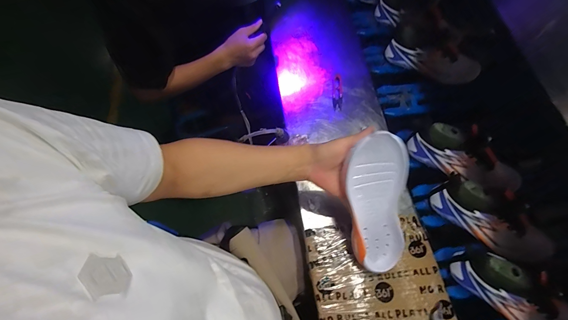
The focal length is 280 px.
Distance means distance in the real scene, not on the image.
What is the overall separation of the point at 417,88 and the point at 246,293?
2.152ft

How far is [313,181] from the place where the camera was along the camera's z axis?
0.481 meters

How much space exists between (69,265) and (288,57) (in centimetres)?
65.7

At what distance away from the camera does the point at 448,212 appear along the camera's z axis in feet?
1.869

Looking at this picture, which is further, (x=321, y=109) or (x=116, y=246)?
(x=321, y=109)

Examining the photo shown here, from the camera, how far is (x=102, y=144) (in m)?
0.262

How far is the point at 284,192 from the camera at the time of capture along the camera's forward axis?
4.122ft

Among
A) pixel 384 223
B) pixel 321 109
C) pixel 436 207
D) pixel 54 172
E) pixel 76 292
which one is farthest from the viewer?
pixel 321 109

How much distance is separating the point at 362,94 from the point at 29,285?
0.664 metres

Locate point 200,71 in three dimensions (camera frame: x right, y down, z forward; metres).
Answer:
(-0.202, -0.215, 0.680)

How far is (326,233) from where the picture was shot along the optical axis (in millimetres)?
550

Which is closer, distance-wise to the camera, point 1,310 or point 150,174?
point 1,310

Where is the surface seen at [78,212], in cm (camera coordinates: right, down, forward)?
(-15.1, 3.9, 20.6)

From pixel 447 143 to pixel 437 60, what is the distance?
264 millimetres

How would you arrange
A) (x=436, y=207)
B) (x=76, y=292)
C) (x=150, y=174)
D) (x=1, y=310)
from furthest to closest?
(x=436, y=207) → (x=150, y=174) → (x=76, y=292) → (x=1, y=310)

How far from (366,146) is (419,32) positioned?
46.5 centimetres

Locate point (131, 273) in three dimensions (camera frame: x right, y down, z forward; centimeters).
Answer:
(-12.1, 9.0, 22.3)

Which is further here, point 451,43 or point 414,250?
point 451,43

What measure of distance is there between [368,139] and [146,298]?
13.23 inches

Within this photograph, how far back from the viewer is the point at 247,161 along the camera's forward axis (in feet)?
1.452

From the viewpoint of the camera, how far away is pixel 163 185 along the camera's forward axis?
40.4 centimetres

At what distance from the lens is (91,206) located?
0.719ft

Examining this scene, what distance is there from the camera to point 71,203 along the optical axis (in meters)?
0.205
